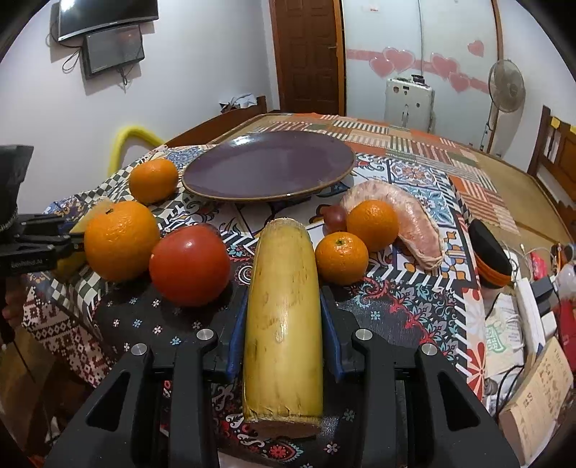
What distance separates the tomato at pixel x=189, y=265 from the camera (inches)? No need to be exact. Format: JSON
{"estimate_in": 4}
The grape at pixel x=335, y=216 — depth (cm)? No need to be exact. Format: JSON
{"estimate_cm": 17}
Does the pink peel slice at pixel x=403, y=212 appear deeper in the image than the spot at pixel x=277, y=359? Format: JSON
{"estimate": true}
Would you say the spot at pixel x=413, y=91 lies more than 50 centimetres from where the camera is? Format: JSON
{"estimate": true}
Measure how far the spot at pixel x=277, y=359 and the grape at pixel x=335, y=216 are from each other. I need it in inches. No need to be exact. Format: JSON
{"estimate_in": 5}
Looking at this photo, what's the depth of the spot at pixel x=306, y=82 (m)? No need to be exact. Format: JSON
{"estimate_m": 2.22}
